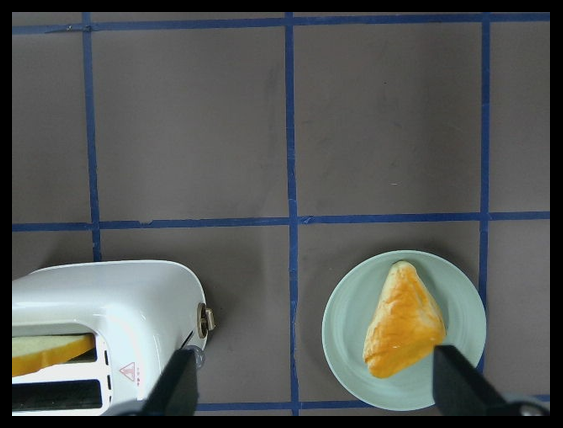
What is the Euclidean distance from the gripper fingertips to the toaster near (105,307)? About 23.8 cm
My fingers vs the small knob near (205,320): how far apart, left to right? 10.2 cm left
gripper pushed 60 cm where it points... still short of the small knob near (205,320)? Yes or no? No
